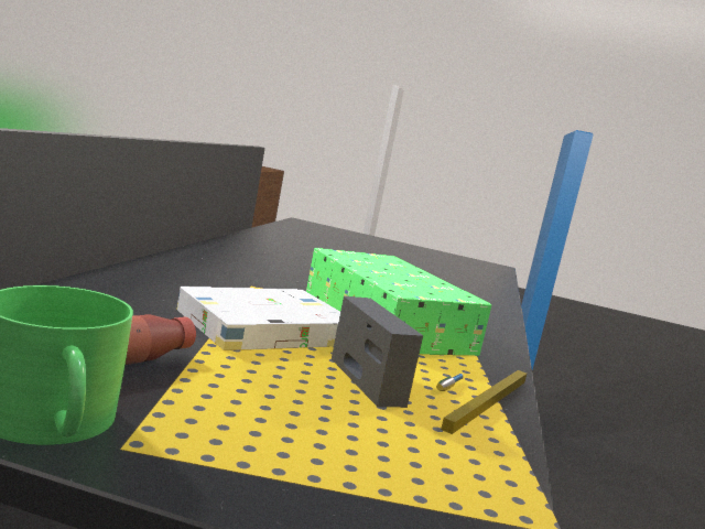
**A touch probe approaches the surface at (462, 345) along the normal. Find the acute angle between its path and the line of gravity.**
about 90°

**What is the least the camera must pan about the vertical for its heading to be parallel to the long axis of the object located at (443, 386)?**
about 30°

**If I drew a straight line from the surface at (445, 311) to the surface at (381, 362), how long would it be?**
about 195 mm

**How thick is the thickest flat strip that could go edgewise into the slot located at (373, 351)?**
about 14 mm

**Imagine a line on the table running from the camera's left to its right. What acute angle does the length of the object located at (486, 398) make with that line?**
about 58°

